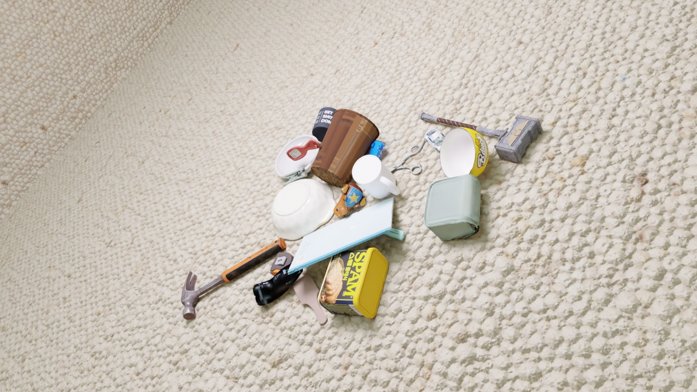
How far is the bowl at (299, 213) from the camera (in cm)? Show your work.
Opposite edges: (271, 206), (334, 206)
Physical size ≈ 16.4 cm
Size in the image = 334 − 271 = 63 px
Focal length ≈ 500 px
Depth = focal length × physical size ÷ size in the image = 500 × 16.4 ÷ 63 = 130.2 cm
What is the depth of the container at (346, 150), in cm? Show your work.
Opposite edges: (361, 114), (327, 183)
Physical size ≈ 20.0 cm
Size in the image = √((361 − 327)² + (183 − 114)²) = 77 px
Depth = focal length × physical size ÷ size in the image = 500 × 20.0 ÷ 77 = 129.9 cm
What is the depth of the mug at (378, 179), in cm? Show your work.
Opposite edges: (362, 156), (396, 195)
Physical size ≈ 12.1 cm
Size in the image = √((396 − 362)² + (195 − 156)²) = 52 px
Depth = focal length × physical size ÷ size in the image = 500 × 12.1 ÷ 52 = 116.3 cm
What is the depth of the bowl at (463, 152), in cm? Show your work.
Opposite edges: (462, 127), (462, 175)
Physical size ≈ 10.5 cm
Size in the image = 175 − 127 = 48 px
Depth = focal length × physical size ÷ size in the image = 500 × 10.5 ÷ 48 = 109.4 cm
